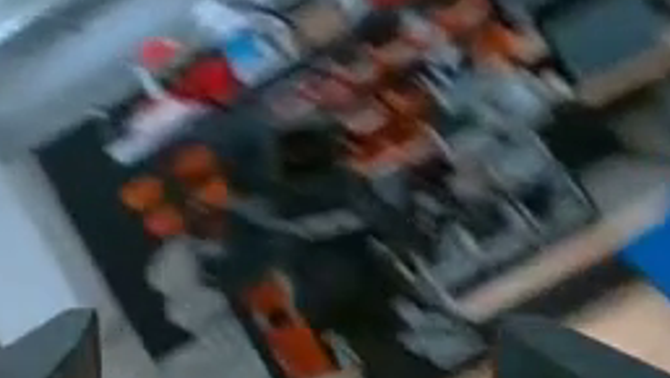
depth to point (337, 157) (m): 0.63
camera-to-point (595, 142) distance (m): 3.78
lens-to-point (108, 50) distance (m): 3.56
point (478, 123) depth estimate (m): 2.33
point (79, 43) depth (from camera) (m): 3.54
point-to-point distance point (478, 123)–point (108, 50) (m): 1.88
